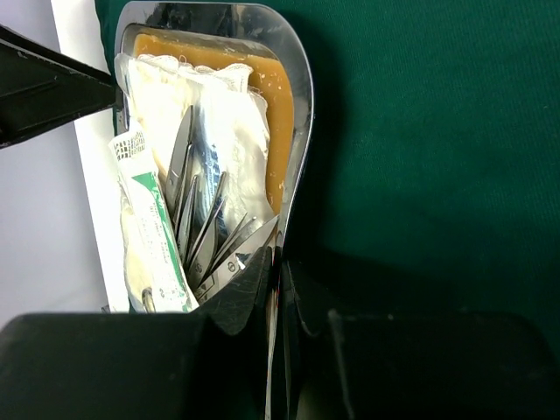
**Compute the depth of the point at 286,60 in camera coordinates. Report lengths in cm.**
11.9 cm

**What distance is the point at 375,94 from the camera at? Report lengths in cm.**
10.3 cm

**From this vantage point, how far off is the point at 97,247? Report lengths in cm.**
47.2 cm

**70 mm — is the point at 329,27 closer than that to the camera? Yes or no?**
no

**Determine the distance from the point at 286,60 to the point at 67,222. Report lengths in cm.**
47.2 cm

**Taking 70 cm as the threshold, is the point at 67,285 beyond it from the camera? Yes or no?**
no

